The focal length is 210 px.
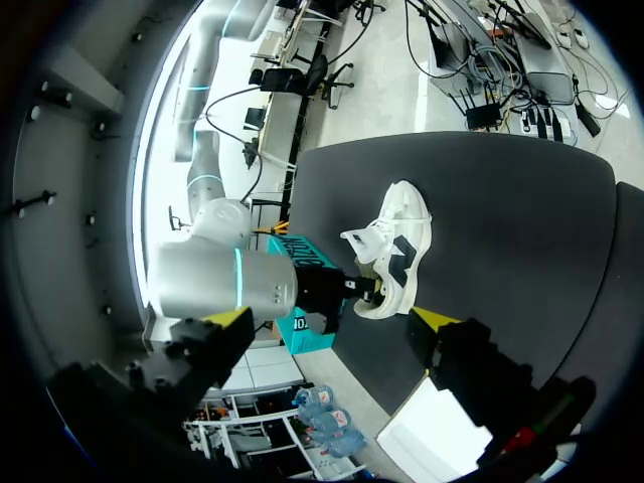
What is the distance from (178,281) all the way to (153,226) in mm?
3475

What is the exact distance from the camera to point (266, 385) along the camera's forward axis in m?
2.334

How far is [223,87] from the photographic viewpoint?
234.7 centimetres

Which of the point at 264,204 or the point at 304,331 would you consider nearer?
the point at 304,331

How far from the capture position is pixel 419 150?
410 millimetres

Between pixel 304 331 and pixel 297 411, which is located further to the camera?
pixel 297 411

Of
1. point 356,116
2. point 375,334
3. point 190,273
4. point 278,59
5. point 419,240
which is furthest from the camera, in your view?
point 278,59

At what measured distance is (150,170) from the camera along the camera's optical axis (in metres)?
2.270

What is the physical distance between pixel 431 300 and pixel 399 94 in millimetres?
1680

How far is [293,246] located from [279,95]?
3166 mm

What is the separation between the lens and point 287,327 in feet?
2.437

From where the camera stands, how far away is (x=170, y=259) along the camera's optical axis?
7.37 inches

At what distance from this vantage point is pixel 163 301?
17.4 cm

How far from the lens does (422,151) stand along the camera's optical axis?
1.324 ft

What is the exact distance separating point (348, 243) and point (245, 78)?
10.914 ft

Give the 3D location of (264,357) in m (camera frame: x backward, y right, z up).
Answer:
(-2.914, -1.009, -1.957)

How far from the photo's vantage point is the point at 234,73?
2.333 metres

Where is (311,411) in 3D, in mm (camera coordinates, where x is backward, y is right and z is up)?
(-1790, -173, -1975)

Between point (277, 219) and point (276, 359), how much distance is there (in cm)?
230.6

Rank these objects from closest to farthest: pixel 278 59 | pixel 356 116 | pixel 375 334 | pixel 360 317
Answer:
pixel 375 334, pixel 360 317, pixel 356 116, pixel 278 59

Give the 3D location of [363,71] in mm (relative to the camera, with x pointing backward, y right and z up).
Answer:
(-1773, 404, 1794)

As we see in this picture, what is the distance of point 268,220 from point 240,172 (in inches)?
35.31

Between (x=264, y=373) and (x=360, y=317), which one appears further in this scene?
(x=264, y=373)
